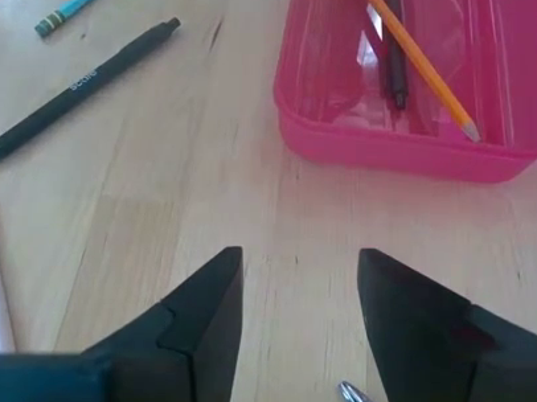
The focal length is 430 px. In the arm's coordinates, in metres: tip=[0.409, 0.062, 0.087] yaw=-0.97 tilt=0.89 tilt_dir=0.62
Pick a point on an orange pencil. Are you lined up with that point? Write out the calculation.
Orange pencil: pixel (412, 42)
Where the gripper would land if lowered straight down: (290, 353)
Gap right in the image: about 0.077 m
Gap up in the image: about 0.170 m
Image right, in the arm's axes = (cos(yaw), sin(yaw)) = (cos(-0.97), sin(-0.97)) = (0.565, -0.825)
Image up, in the arm's axes = (-sin(yaw), cos(yaw)) = (0.825, 0.565)
Move = gap right * image right + gap up * image up = 0.077 * (0.565, -0.825) + 0.170 * (0.825, 0.565) = (0.184, 0.033) m
Goal = tip + move = (0.409, 0.062) + (0.184, 0.033) = (0.593, 0.095) m
Distance to move = sqrt(0.184^2 + 0.033^2) = 0.187 m
Lined up (within 0.02 m)? 0.187 >= 0.02, so no
